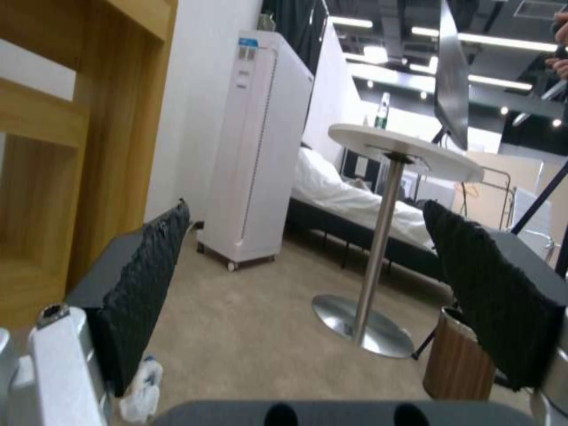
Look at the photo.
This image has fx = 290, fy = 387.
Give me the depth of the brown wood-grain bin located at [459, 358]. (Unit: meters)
0.98 m
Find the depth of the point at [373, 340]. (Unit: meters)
1.29 m
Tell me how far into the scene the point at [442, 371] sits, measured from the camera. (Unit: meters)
1.01 m
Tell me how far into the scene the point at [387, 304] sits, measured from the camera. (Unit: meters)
1.87 m
